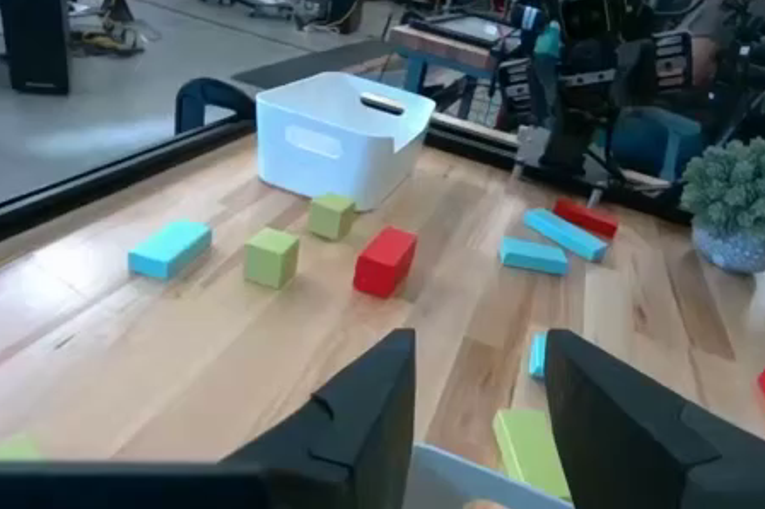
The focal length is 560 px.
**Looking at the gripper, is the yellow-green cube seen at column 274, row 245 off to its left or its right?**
left

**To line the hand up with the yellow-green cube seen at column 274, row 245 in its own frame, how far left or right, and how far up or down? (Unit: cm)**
12.8 left; 6.7 down

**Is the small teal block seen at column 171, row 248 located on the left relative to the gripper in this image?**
Yes

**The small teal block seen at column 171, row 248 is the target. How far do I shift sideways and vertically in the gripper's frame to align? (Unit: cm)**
19.6 left; 6.6 down

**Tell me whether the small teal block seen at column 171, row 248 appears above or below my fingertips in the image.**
Above

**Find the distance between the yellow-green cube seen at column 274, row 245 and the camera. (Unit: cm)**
38.9

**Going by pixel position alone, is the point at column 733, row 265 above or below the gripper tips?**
Above

